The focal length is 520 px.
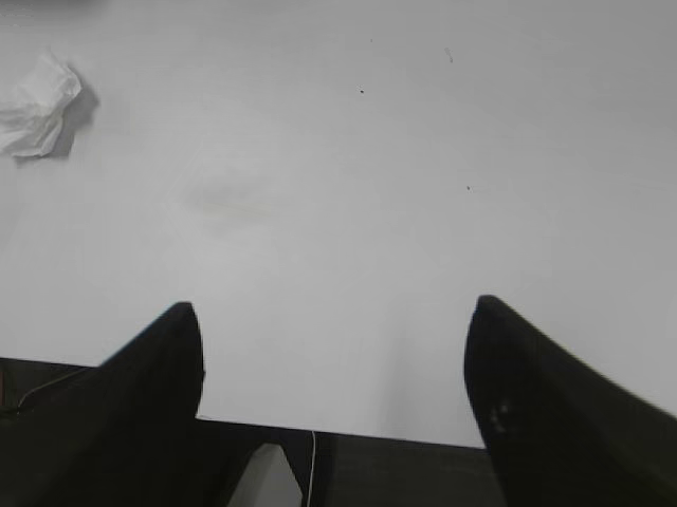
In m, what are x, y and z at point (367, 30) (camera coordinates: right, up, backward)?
(0.018, 0.135, -0.343)

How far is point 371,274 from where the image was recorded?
319 millimetres

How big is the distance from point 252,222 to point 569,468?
273mm

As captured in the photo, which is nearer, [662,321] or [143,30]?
[662,321]

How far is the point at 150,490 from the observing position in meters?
0.092

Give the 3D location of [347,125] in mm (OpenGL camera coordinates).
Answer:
(4, 71, -335)

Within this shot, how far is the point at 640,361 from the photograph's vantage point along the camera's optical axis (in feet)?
0.989

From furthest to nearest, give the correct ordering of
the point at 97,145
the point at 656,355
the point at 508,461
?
1. the point at 97,145
2. the point at 656,355
3. the point at 508,461

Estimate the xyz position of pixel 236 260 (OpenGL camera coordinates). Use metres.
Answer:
(-0.066, -0.016, -0.326)

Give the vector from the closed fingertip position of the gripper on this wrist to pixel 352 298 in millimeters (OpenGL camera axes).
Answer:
(9, -14, -197)

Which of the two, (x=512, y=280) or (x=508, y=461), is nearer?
(x=508, y=461)

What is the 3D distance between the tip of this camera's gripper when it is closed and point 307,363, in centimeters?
20.0

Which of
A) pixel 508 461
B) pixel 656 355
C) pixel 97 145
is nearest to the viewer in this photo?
pixel 508 461

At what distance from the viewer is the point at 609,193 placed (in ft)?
1.043

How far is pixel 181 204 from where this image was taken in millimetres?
334

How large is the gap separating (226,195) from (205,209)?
1.6cm

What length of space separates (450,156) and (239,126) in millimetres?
137

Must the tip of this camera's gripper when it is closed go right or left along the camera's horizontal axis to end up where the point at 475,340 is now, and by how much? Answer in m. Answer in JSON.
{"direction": "right", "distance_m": 0.031}

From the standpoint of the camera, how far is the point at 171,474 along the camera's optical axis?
10.3cm

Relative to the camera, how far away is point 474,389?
116 mm

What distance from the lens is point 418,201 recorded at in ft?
1.065

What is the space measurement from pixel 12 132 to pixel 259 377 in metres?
0.218

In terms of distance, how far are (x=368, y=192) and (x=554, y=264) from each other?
4.74 inches

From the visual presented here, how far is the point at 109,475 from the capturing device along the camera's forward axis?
7.5 centimetres

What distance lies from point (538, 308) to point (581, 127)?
0.382ft

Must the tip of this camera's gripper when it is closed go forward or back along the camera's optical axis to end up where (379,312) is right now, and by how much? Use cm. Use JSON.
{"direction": "forward", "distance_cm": 19.4}
